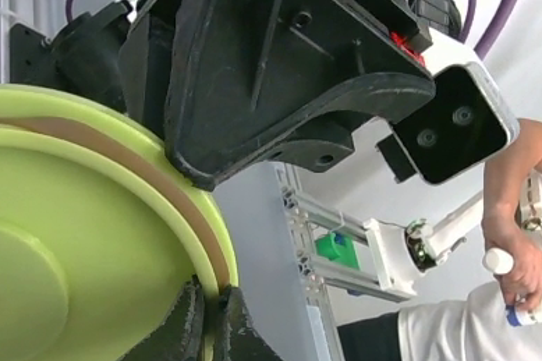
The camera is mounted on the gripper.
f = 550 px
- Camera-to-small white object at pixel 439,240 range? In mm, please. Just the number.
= 1097
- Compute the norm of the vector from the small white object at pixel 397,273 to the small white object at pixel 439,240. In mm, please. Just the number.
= 107
